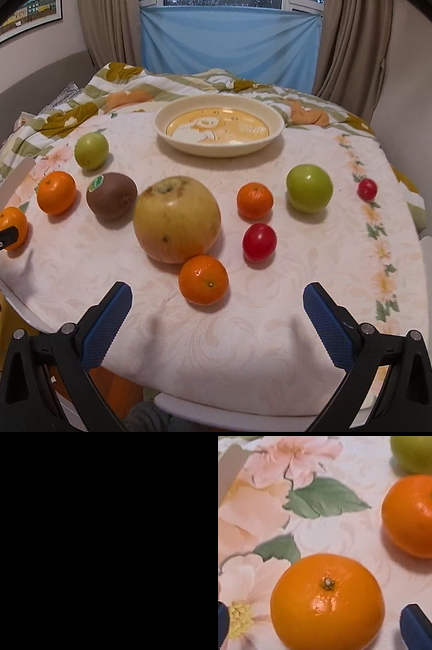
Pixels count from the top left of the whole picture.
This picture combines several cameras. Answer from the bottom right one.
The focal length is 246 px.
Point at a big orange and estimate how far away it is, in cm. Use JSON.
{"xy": [327, 606], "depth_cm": 10.5}
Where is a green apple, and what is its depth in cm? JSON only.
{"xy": [419, 444], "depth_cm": 17.6}
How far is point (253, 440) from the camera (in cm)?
63.3
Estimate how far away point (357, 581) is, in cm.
11.3
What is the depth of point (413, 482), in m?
0.146
